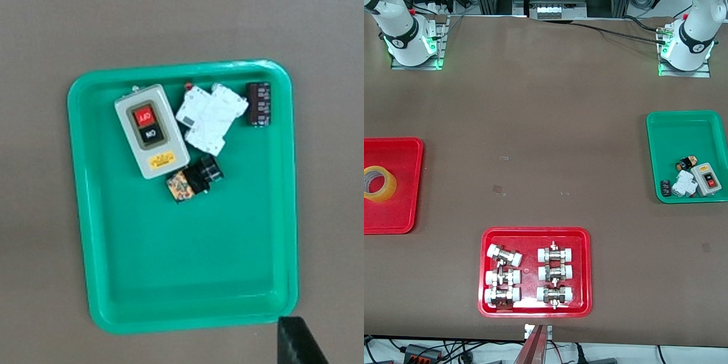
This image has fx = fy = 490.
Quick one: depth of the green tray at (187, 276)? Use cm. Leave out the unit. 65.8
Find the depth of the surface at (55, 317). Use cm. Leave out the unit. 66.5
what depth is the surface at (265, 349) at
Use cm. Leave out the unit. 69.0
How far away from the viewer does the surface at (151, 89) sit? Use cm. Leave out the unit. 55.5
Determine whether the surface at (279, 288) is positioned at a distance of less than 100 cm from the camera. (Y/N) Y.
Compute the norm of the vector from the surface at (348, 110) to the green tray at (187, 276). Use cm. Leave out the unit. 29.5
